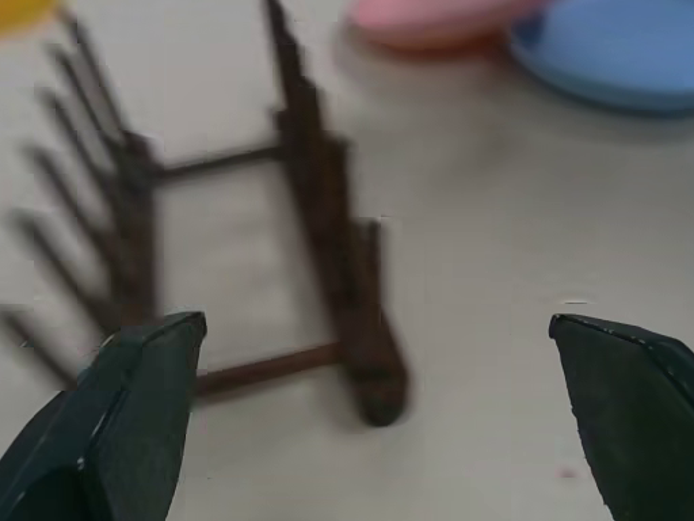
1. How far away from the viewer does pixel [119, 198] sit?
0.273 metres
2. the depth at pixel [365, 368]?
0.206 metres
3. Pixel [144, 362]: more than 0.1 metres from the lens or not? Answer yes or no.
no
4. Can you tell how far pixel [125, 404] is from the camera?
0.067 metres
